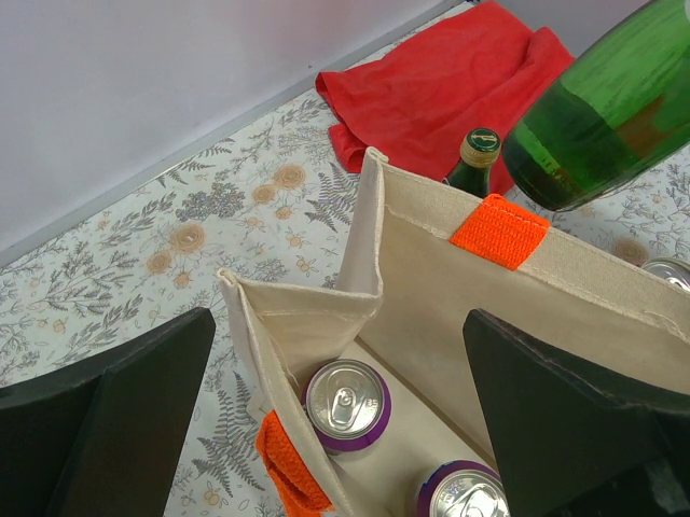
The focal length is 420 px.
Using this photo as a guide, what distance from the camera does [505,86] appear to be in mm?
578

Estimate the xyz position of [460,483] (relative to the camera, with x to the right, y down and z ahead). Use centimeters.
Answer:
(7.2, 13.8, 26.3)

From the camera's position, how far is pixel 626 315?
0.721 ft

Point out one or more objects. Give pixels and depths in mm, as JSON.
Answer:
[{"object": "bag", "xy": [431, 268], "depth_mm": 255}]

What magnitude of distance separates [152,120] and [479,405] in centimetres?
49.3

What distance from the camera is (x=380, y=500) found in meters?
0.358

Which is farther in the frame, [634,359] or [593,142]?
[634,359]

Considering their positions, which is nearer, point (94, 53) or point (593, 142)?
point (593, 142)

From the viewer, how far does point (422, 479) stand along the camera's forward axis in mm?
365

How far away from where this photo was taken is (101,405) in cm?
8.2

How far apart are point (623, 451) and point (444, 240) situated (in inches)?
6.71

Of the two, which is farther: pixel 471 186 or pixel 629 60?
pixel 471 186

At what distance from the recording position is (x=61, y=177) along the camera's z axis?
19.24 inches

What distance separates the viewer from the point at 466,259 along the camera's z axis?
0.767 ft

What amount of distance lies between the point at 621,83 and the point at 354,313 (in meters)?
0.163

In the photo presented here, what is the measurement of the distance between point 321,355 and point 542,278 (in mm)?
148

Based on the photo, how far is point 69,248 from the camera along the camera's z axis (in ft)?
1.608

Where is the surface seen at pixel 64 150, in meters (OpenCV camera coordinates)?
(-0.321, -0.130, 0.469)
